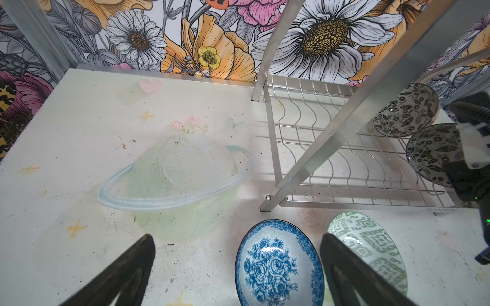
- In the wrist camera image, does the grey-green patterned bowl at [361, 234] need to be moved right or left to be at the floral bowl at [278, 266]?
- Left.
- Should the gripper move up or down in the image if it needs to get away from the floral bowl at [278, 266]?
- Up.
